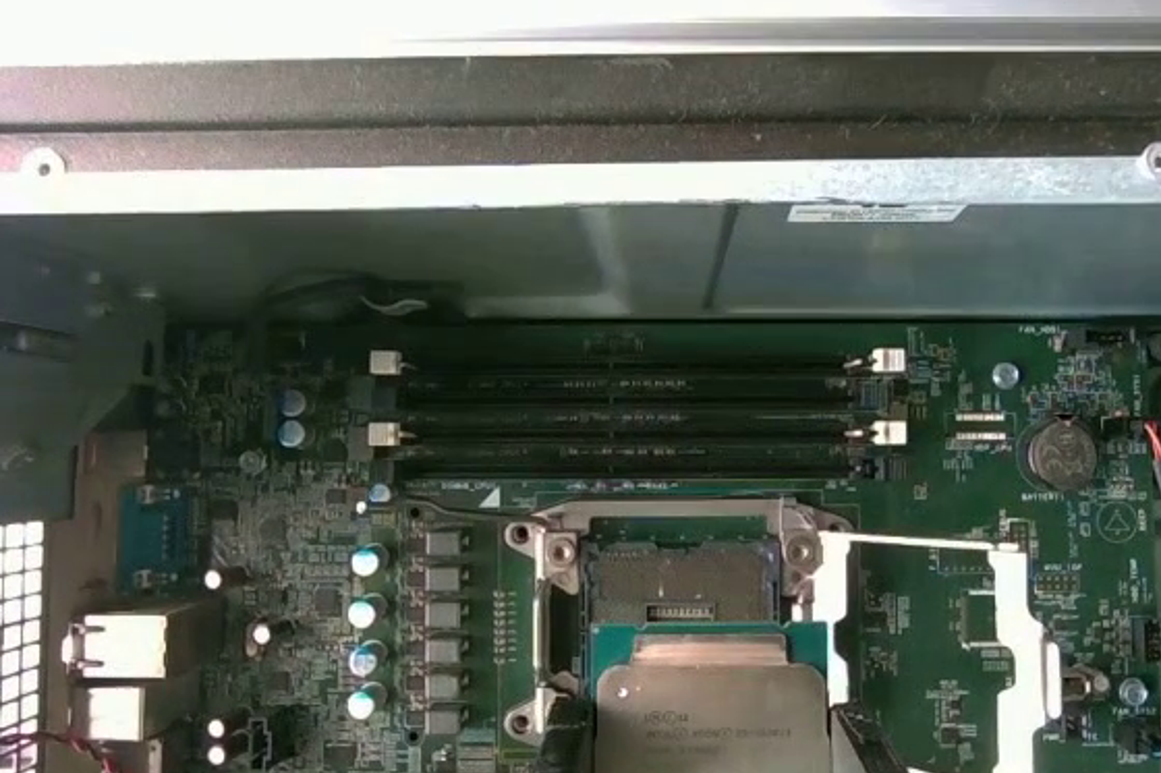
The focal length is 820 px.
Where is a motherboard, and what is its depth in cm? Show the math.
Position in the image: (407, 529)
Opposite edges: (121, 607), (1153, 579)
Apparent span = sqrt((1153 - 121)^2 + (607 - 579)^2) = 1032 px
Actual span ≈ 29.8 cm
Depth = focal length * actual span / apparent span = 820 * 29.8 / 1032 = 23.7 cm
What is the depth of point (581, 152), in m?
0.100
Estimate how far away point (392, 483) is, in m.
0.238
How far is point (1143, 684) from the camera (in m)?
0.240
